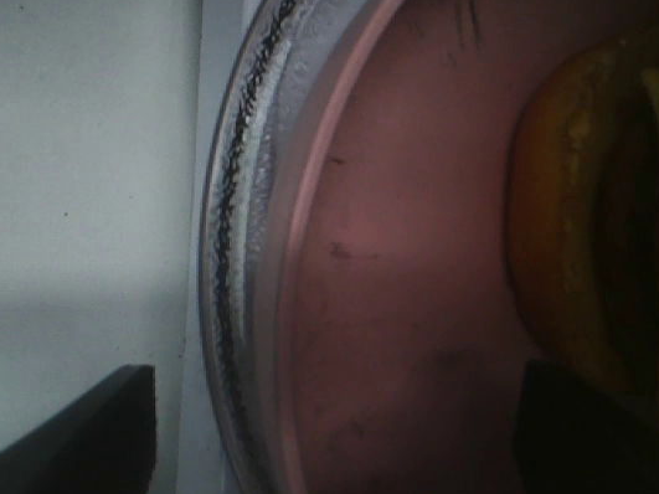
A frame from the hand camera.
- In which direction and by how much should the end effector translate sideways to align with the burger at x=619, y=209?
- Roughly 7.3 centimetres to the right.
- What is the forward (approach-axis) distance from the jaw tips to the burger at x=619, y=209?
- 5.0 centimetres ahead.
